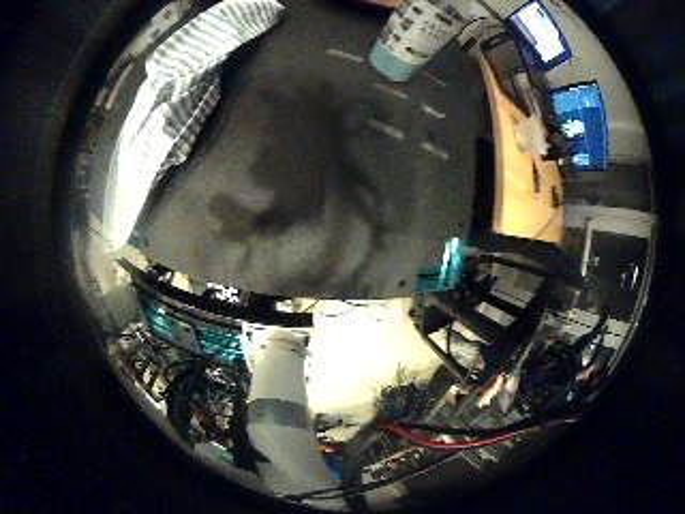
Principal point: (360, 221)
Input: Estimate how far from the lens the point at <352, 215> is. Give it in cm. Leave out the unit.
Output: 17.9
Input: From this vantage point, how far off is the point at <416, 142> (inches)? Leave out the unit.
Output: 7.8
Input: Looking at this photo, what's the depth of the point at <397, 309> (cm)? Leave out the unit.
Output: 119.6
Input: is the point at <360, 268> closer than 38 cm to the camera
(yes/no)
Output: Yes
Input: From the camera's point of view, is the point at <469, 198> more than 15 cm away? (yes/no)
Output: Yes
